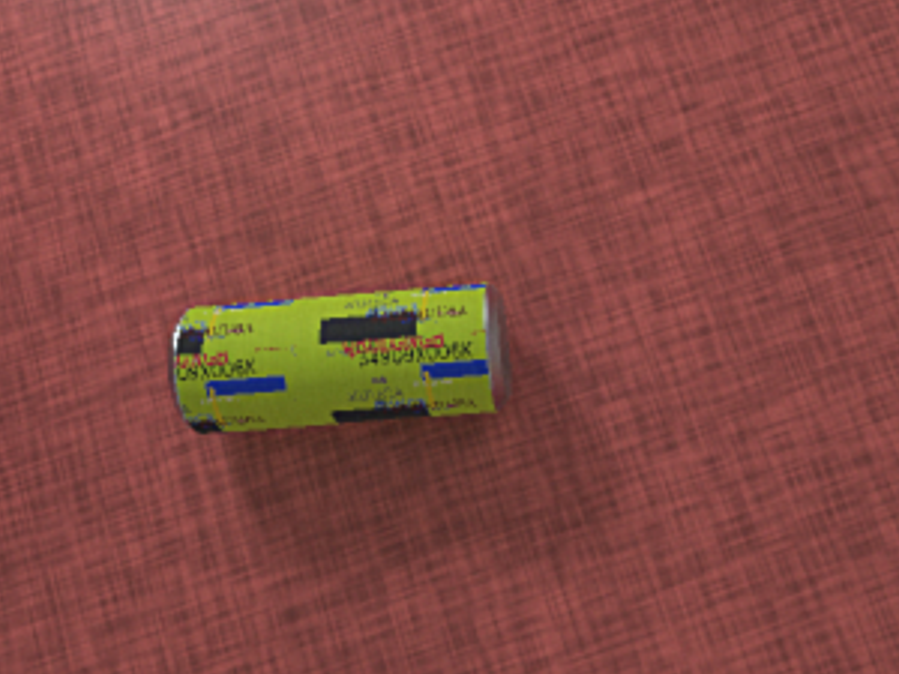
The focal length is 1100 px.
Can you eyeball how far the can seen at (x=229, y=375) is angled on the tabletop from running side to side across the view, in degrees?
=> 3
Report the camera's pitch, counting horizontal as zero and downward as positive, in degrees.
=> 77
